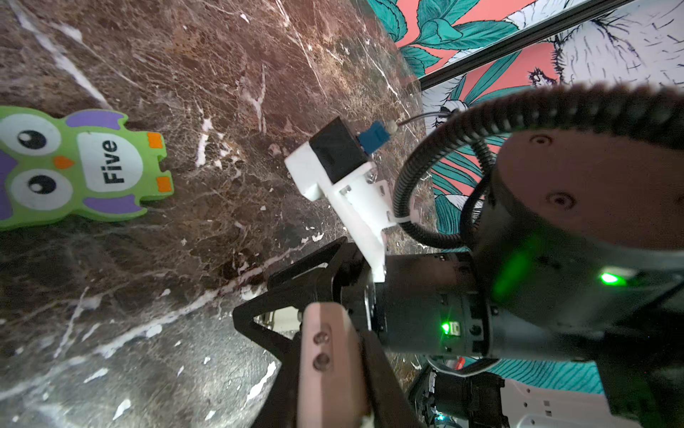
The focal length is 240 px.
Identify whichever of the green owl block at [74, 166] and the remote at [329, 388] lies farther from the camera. the green owl block
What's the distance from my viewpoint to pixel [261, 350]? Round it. 8 in
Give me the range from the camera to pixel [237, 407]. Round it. 7 in
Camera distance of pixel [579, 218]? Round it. 3 in
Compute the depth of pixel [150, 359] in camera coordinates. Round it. 6 in
